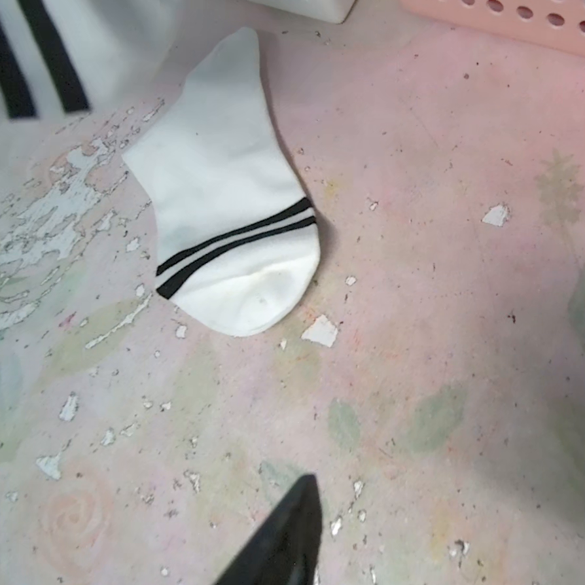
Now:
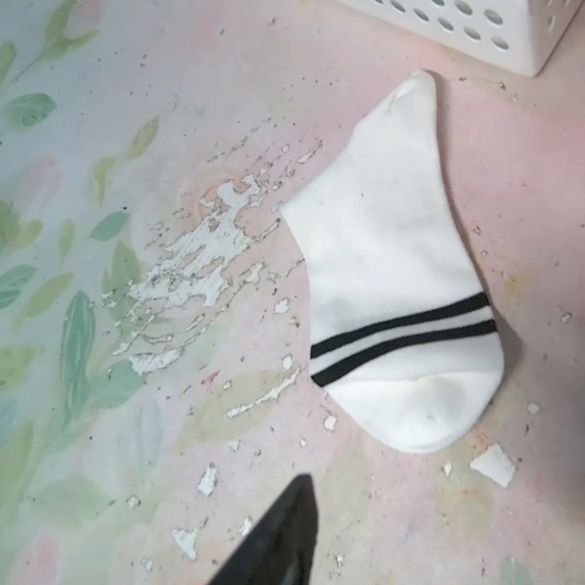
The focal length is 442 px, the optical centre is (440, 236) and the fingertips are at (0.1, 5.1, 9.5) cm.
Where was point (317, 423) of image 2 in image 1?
[169, 334]
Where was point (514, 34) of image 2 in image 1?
out of view
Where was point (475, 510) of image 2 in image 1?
[307, 370]
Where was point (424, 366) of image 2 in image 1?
[253, 259]
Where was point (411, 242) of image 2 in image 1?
[243, 167]
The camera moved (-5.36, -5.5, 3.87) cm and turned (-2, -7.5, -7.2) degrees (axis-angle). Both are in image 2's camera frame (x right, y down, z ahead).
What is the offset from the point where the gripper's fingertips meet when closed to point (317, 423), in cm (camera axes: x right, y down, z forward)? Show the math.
Same point in image 1: (169, 334)
Lens distortion: small
With the camera's turn undone = (169, 334) rotated by (2, 7.5, 7.2) degrees = (236, 283)
Shift in y = 283 - 423 = -140 px
Pixels from centre = 283 - 236 = 47 px
Depth = (focal length * move down - pixels from centre * move ahead) / shift = (442 * (-5.5) - 47 * 3.87) / (-140) = (-2431 - 181.89) / (-140) = -2612.89 / (-140) = 18.7 cm
Right of the camera ~ -5.2 cm
Down from the camera ~ 7.3 cm
From the fingertips = (right, down, depth) - fingertips = (-5.2, 7.3, 18.7) - (0.1, 5.1, 9.5) = (-5.3, 2.2, 9.2) cm
Between the fingers? no
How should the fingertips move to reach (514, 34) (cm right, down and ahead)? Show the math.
Same point in image 1: out of view, so can't triangulate
Depth ~ 18.4 cm
Right of the camera ~ 3.1 cm
Down from the camera ~ -7.9 cm
From the fingertips = (right, down, depth) - fingertips = (3.1, -7.9, 18.4) - (0.1, 5.1, 9.5) = (3.0, -13.0, 8.9) cm
Between the fingers? no
